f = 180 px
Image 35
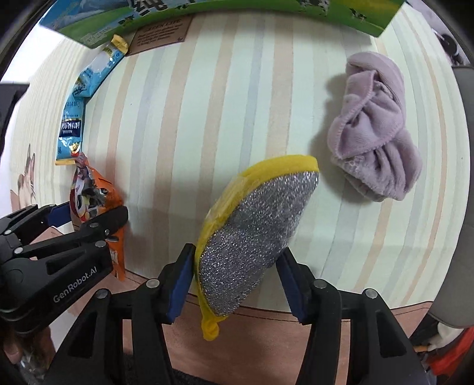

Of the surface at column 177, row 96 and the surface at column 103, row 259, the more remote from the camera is the surface at column 177, row 96.
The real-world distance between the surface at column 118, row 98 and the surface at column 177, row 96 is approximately 6.4 centimeters.
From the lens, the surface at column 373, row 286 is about 10.9 centimeters away.
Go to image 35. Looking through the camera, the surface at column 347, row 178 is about 10.1 centimeters away.
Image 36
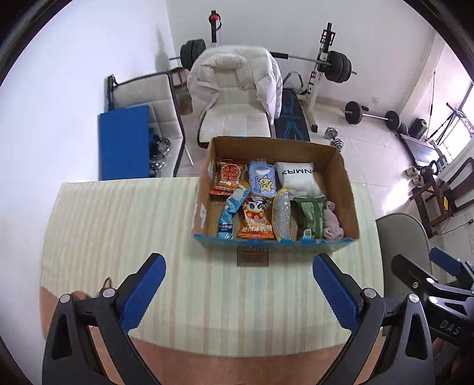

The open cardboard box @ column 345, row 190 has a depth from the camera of 37.1 centimeters.
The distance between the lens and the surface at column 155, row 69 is 112.3 centimeters.
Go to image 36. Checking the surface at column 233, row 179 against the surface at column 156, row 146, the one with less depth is the surface at column 233, row 179.
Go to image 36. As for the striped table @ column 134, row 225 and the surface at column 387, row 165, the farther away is the surface at column 387, row 165.
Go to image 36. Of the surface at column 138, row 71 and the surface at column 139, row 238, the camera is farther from the surface at column 138, row 71.
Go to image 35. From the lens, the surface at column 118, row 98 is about 11.7 centimeters away.
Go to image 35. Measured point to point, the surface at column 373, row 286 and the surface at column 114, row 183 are 23.6 centimeters apart.
